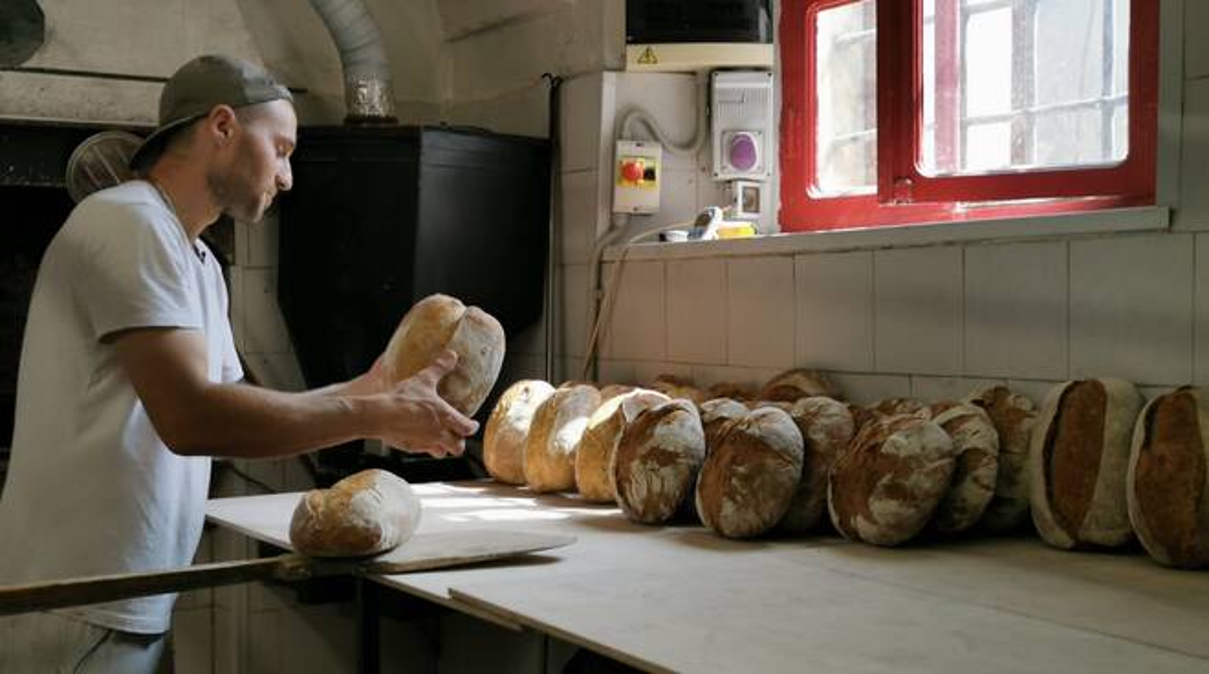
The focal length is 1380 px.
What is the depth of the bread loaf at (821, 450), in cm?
253.7
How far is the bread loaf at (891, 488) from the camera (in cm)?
235.4
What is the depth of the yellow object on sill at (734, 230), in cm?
354.3
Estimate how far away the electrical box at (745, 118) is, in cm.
368.9
